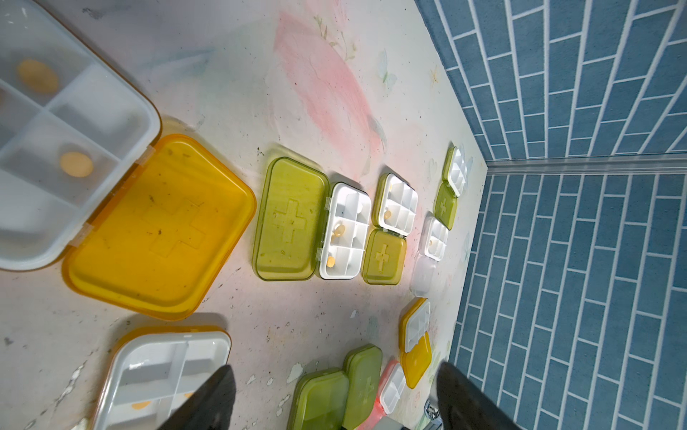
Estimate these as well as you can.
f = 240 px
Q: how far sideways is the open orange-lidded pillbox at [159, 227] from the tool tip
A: 11.1 centimetres left.
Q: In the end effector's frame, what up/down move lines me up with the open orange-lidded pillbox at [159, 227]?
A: 2.2 centimetres up.
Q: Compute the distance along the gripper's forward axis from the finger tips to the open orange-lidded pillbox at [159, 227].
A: Approximately 7.3 centimetres.
